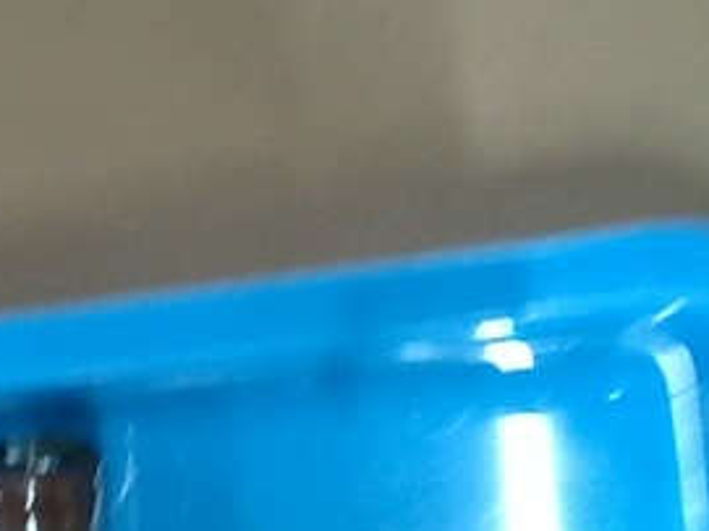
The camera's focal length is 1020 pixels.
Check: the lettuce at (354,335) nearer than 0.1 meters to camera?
Not found.
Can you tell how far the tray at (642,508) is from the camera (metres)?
0.221 meters.
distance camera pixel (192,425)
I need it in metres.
0.220 meters.
